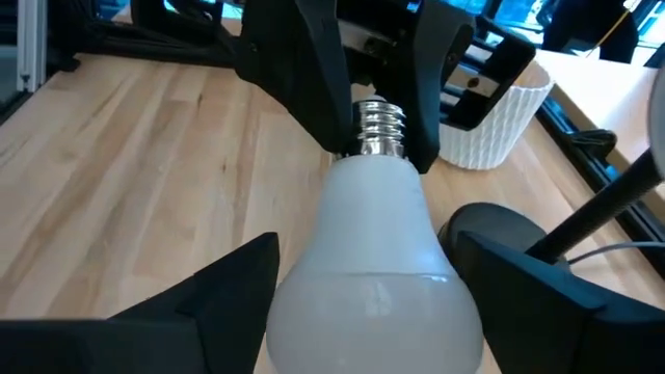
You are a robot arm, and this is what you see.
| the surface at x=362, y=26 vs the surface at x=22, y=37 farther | the surface at x=22, y=37 |
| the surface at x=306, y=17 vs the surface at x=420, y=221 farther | the surface at x=306, y=17 |
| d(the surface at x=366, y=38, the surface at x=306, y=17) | 5.1 cm |
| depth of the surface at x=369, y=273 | 7.0 cm |
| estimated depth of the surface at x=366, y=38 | 15.2 cm |
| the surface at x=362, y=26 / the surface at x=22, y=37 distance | 48.8 cm |
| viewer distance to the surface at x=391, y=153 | 9.5 cm |
